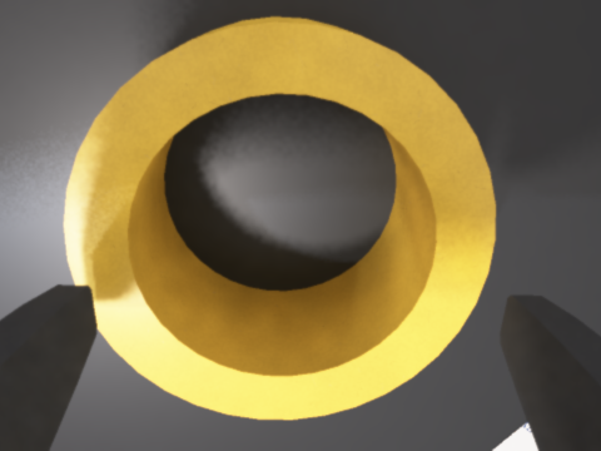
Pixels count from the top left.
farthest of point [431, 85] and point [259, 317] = point [259, 317]
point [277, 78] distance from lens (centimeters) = 12
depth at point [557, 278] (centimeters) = 20
